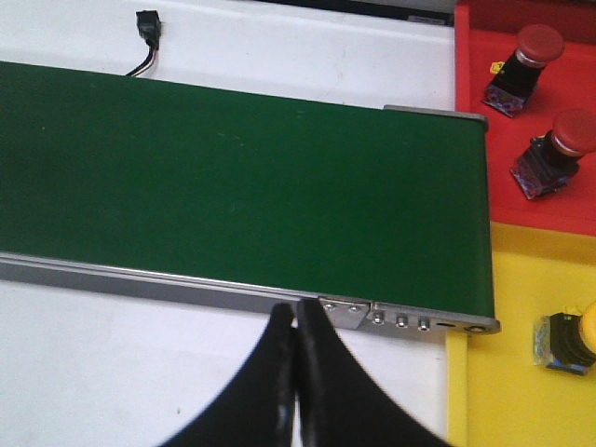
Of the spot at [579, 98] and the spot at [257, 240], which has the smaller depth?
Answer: the spot at [257, 240]
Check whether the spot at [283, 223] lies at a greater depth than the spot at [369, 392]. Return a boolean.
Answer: true
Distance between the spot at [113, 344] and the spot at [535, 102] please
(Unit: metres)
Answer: 0.422 meters
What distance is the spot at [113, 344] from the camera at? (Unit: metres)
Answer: 0.334 meters
